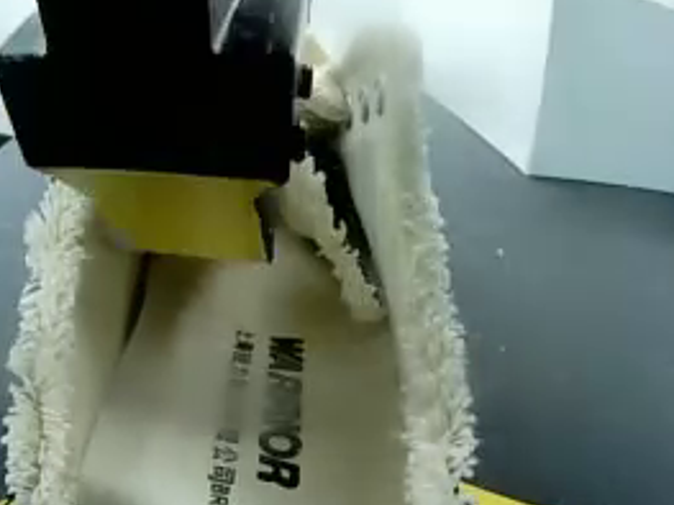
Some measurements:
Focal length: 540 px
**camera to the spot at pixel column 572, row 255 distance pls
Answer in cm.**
about 25.7 centimeters

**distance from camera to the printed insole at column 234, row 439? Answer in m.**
about 0.106 meters

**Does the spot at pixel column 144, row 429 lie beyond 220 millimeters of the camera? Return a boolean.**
false

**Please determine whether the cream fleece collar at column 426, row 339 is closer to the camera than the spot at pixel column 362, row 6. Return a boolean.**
true

